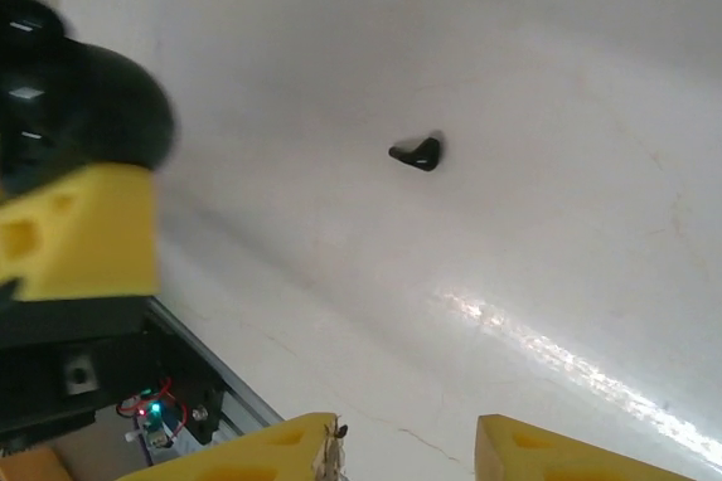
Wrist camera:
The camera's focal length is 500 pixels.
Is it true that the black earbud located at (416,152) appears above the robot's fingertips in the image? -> Yes.
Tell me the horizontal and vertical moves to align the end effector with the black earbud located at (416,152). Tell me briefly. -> Approximately 0.5 cm right and 1.0 cm up.
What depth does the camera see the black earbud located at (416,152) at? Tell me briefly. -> That's 24.4 cm.
